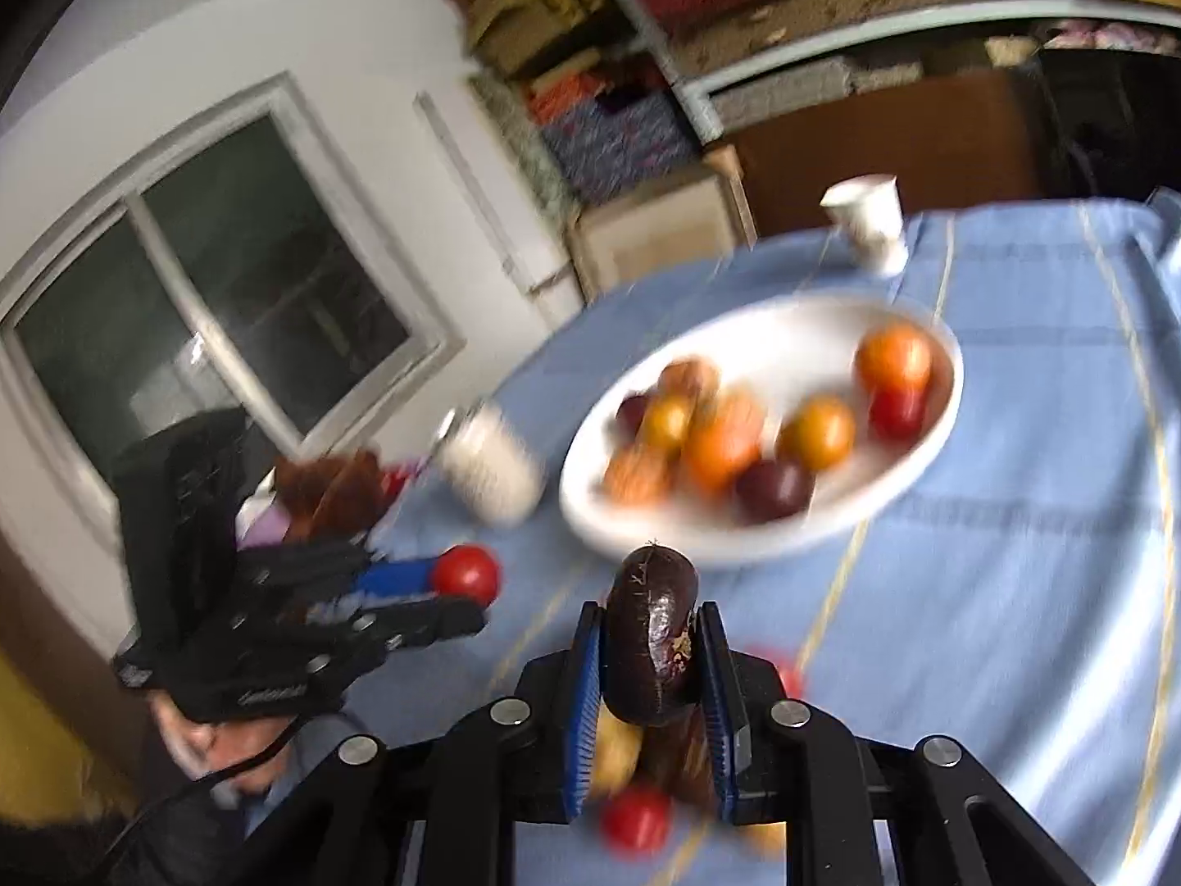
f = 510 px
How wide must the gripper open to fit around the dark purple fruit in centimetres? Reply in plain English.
Probably around 2.0 cm.
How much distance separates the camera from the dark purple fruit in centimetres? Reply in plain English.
I'd estimate 10.3 cm.
